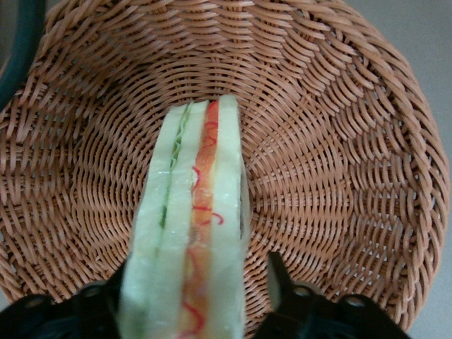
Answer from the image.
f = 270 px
Q1. Is the basket at (338,140) less or more of a hazard to an arm working on the left side of the view than to one on the right?
[1] more
[2] less
A1. 2

Q2. With the gripper at the image centre, which of its sides is less likely to bump the basket at (338,140), right or left?
[1] left
[2] right
A2. 1

